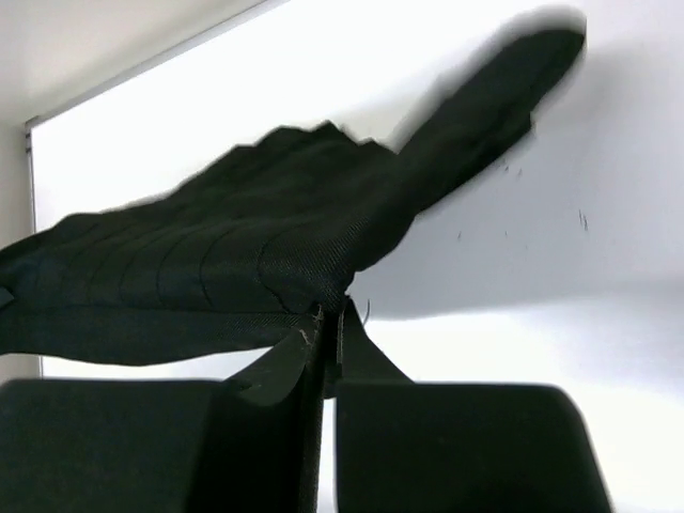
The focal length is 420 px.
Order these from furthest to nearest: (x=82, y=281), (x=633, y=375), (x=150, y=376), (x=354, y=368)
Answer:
(x=150, y=376) > (x=633, y=375) > (x=82, y=281) > (x=354, y=368)

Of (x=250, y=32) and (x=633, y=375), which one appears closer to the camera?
(x=633, y=375)

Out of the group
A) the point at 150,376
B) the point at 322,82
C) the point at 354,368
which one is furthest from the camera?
the point at 150,376

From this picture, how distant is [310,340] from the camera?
0.103m

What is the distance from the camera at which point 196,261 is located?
0.657ft

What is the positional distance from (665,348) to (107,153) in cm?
79.6

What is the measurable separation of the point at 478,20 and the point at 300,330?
463mm

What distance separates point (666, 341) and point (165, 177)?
2.132 ft

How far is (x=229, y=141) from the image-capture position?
58.4cm

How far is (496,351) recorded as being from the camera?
0.428m

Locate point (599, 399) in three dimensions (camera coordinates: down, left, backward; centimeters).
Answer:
(13.6, -23.1, -38.8)

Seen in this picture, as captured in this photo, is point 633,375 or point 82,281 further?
point 633,375

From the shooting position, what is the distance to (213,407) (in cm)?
3.5

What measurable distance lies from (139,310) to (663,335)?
0.422 meters

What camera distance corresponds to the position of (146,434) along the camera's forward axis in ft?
0.103

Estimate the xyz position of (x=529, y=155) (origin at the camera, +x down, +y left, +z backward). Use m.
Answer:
(-0.100, -0.181, -0.426)

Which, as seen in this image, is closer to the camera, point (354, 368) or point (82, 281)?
point (354, 368)

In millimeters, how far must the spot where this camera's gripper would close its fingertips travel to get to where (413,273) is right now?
328

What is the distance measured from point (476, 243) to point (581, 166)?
4.90 inches

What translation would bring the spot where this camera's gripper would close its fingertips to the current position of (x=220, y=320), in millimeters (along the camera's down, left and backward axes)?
(12, 55, -46)

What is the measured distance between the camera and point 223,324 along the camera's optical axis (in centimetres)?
19.4

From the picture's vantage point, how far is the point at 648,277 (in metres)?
0.378

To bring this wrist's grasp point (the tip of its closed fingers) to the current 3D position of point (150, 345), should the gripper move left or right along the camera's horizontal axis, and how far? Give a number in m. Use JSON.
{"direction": "left", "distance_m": 0.104}

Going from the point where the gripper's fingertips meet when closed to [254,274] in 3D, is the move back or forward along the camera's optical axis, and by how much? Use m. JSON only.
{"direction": "forward", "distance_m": 0.022}

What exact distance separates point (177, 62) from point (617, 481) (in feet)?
2.482

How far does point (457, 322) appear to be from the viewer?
1.461 ft

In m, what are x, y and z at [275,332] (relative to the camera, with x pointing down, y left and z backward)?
(0.033, 0.032, -0.175)
